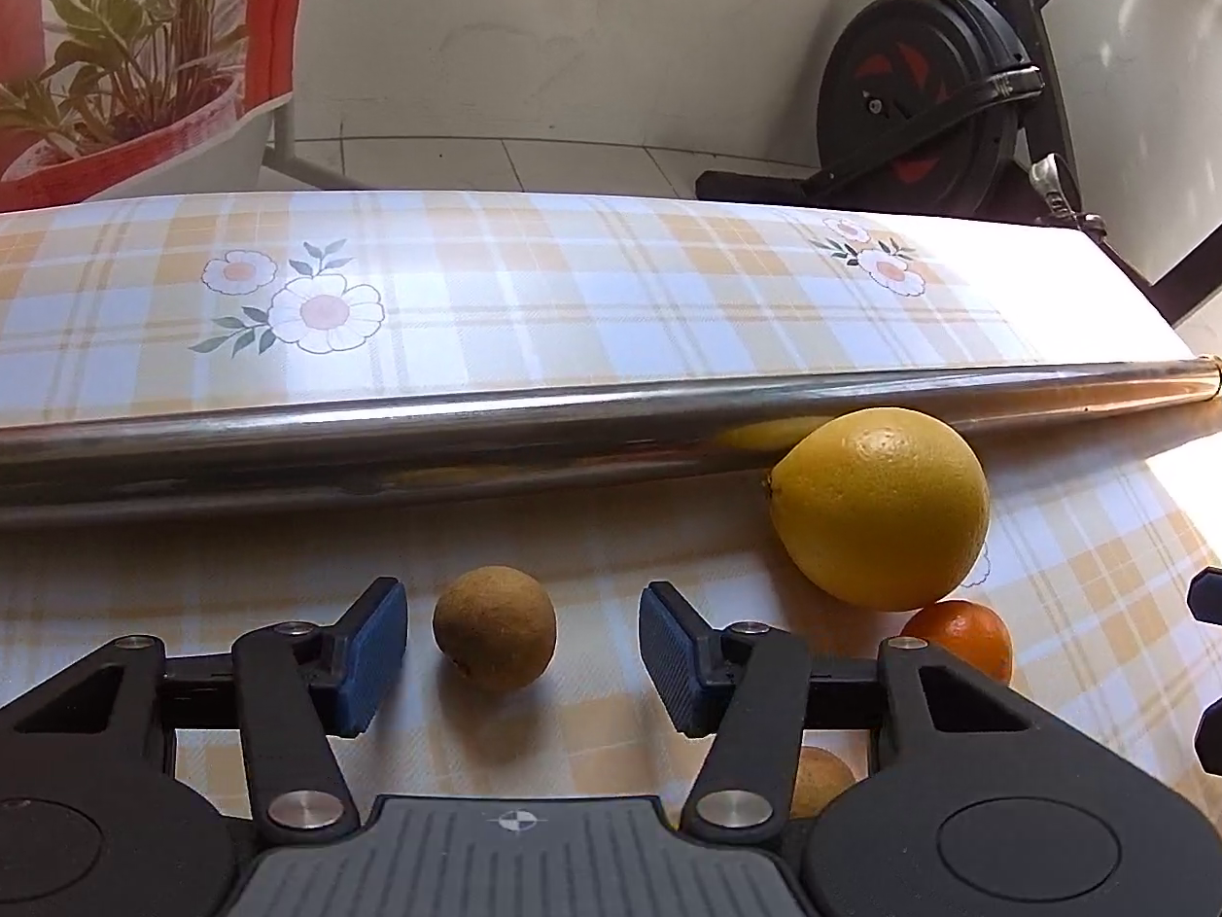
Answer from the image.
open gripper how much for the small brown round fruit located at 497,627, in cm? about 2.6 cm
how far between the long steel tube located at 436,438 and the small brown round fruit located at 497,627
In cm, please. about 5.0 cm
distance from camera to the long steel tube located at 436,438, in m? about 0.178 m
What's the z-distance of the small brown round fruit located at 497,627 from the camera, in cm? about 15.2 cm
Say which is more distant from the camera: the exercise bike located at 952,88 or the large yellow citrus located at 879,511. the exercise bike
